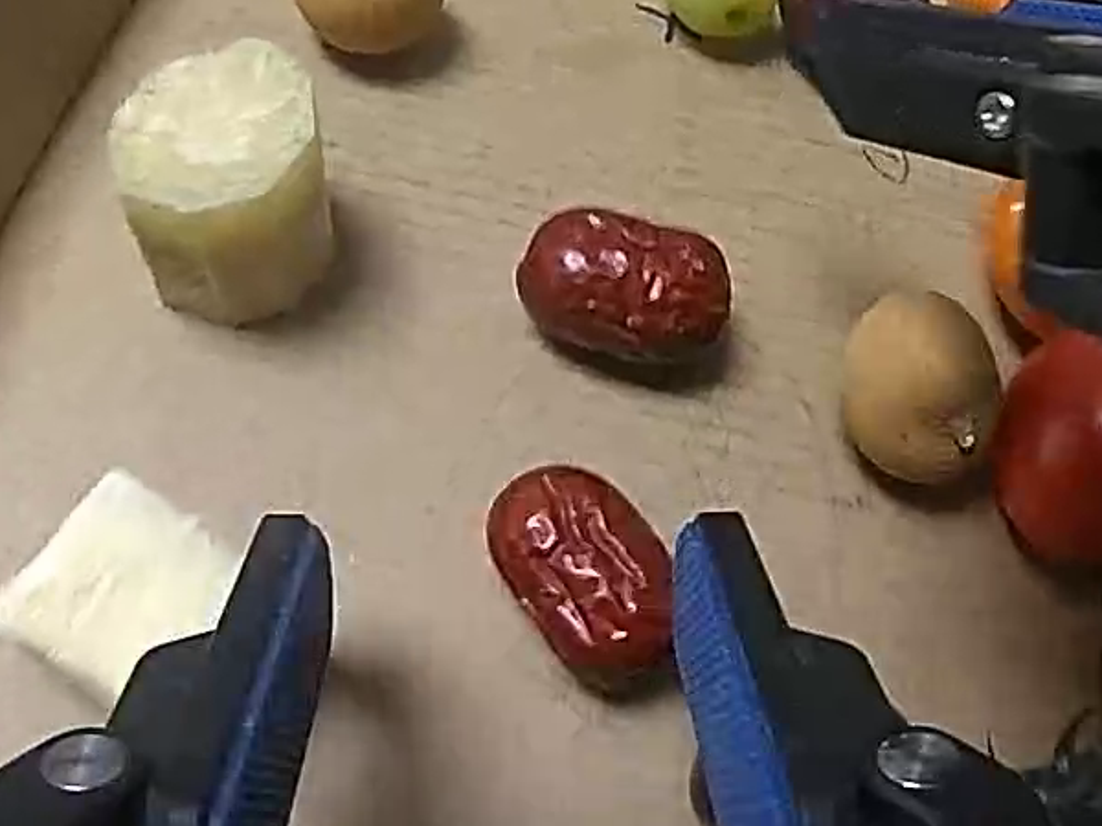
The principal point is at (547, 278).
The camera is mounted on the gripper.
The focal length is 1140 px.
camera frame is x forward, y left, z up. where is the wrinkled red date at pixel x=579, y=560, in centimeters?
[14.0, -1.0, -3.9]

